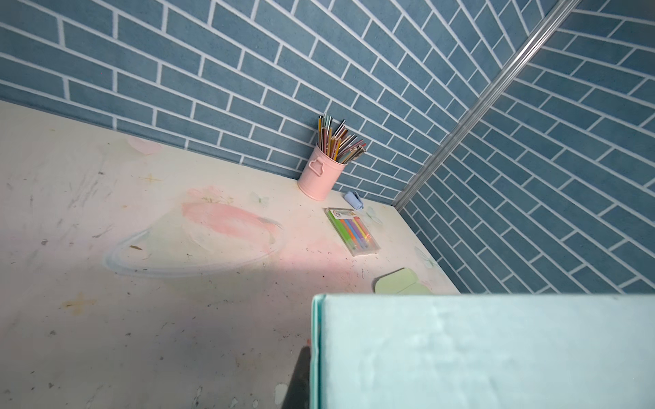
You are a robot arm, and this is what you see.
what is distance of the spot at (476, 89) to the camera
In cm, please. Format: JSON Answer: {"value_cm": 72.8}
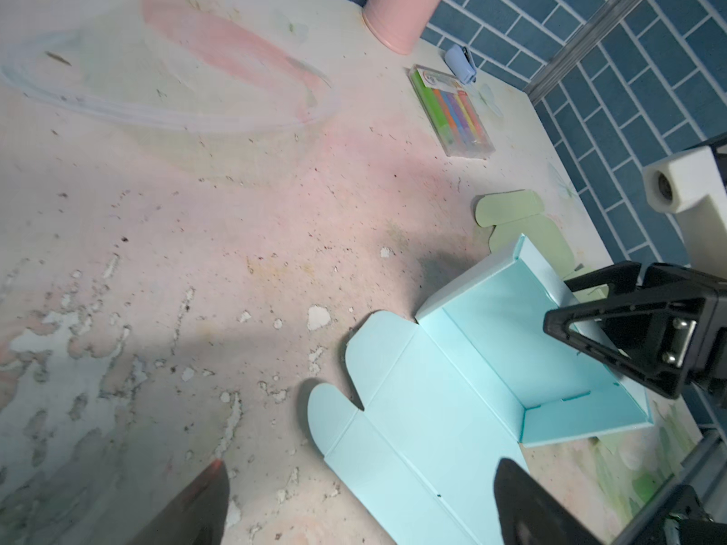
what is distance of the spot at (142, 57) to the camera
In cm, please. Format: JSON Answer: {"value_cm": 26.5}
